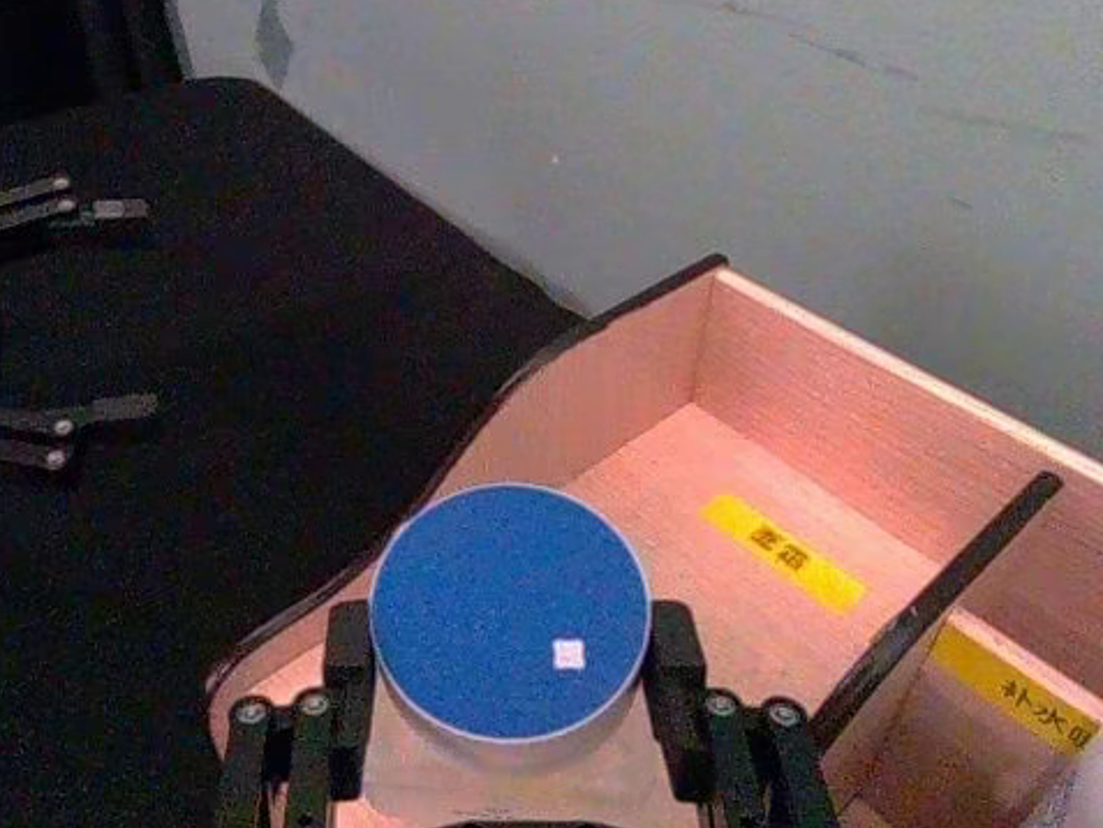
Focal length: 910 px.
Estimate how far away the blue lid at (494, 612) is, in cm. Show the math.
Physical size ≈ 4.5 cm
Edge pixels: (371, 612), (648, 612)
Size in the image = 648 - 371 = 277 px
Distance from the camera = focal length · physical size / size in the image = 910 · 4.5 / 277 = 14.8 cm
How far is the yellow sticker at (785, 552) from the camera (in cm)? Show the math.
Physical size ≈ 4.8 cm
Edge pixels: (713, 499), (855, 603)
Size in the image = √((855 - 713)² + (603 - 499)²) = 176 px
Distance from the camera = focal length · physical size / size in the image = 910 · 4.8 / 176 = 24.8 cm
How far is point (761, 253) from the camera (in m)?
0.377
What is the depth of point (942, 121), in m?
0.291
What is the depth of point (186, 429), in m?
0.431
